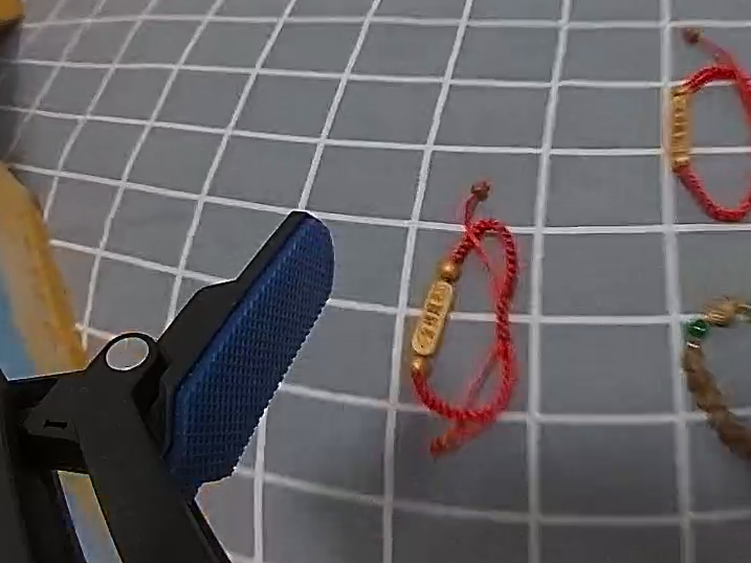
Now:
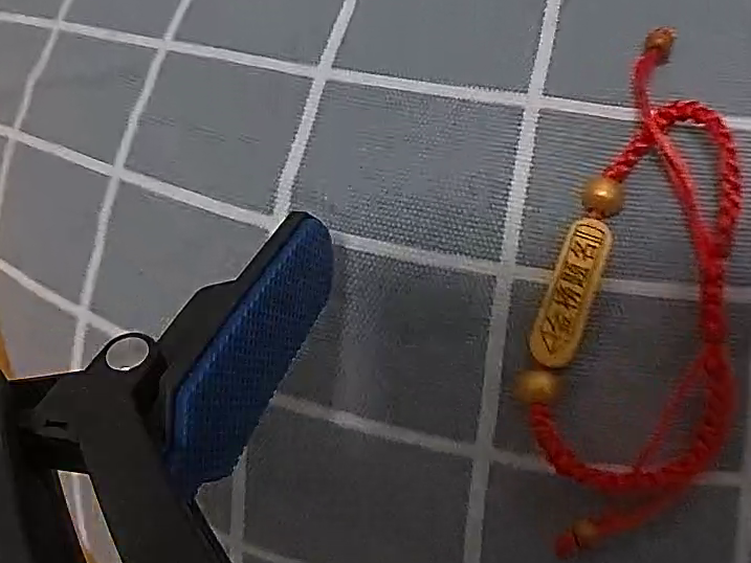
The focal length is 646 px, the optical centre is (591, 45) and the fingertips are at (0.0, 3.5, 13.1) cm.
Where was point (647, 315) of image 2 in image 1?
[470, 330]
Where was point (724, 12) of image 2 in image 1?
[519, 168]
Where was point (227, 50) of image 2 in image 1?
[243, 201]
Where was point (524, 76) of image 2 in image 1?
[408, 211]
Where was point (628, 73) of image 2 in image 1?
[462, 206]
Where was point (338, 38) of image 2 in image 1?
[307, 193]
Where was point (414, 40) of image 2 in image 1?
[349, 193]
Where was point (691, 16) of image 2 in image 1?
[500, 172]
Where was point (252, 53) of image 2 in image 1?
[259, 203]
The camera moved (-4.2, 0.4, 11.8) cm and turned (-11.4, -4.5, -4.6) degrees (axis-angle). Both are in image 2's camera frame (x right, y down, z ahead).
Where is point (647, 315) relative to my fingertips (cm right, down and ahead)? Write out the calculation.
Match in image 1: (470, 330)
Lens distortion: too large to triangulate
Depth by eye ≈ 11.4 cm
Right of the camera ≈ 1.1 cm
Down from the camera ≈ 5.1 cm
Offset = (right, down, depth) − fingertips = (1.1, 5.1, 11.4) − (0.0, 3.5, 13.1) = (1.1, 1.6, -1.7) cm
Between the fingers? maybe
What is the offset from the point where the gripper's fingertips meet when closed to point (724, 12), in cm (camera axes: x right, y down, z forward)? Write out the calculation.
Match in image 1: (519, 168)
Lens distortion: small
With the camera's turn undone = (519, 168) rotated by (11.4, 4.5, 4.6) degrees = (567, 34)
Shift in x = 567 − 724 = -157 px
Pixels from centre = 567 − 591 = -24 px
Depth = (focal length × move right − pixels from centre × move ahead) ÷ shift = (646 × (-4.2) − (-24) × 11.8) ÷ (-157) = (-2713.2 − (-283.2)) ÷ (-157) = -2430 ÷ (-157) = 15.5 cm
Right of the camera = (x − centre x) × depth ÷ focal length = (724 − 591) × 15.5 ÷ 646 = 3.2 cm
Down from the camera = (y − centre y) × depth ÷ focal length = (12 − 45) × 15.5 ÷ 646 = -0.8 cm
Offset = (right, down, depth) − fingertips = (3.2, -0.8, 15.5) − (0.0, 3.5, 13.1) = (3.2, -4.3, 2.4) cm
Between the fingers? no
